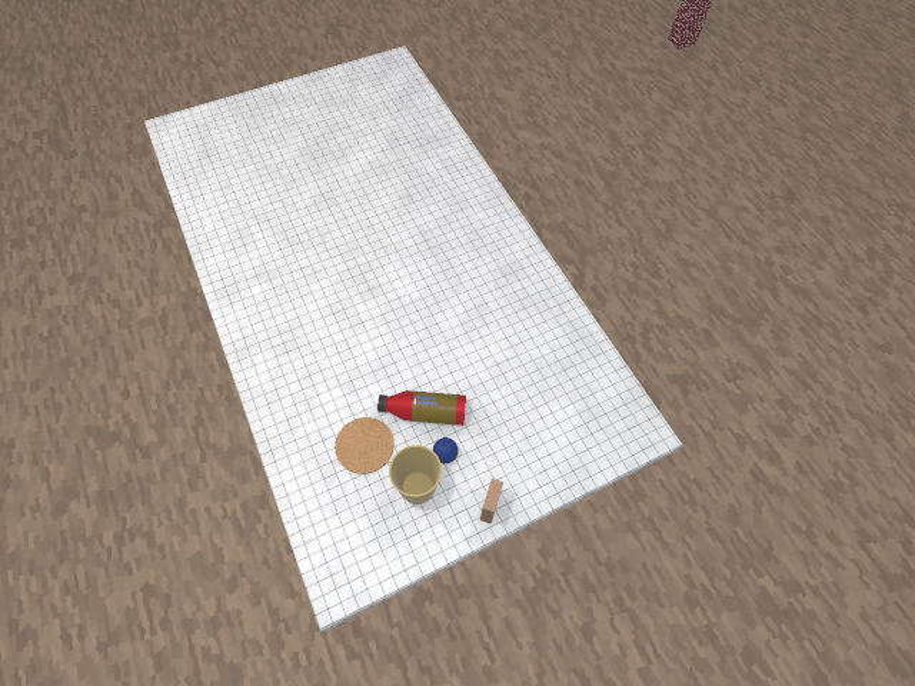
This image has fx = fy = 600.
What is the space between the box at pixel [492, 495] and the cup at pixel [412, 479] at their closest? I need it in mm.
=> 74 mm
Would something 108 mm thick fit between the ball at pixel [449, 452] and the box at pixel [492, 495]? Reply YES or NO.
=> NO
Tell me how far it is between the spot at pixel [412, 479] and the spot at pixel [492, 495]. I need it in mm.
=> 154 mm
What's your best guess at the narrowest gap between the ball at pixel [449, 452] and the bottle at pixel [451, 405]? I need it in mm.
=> 25 mm
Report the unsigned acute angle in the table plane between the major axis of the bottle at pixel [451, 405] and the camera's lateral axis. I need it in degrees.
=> 5 degrees
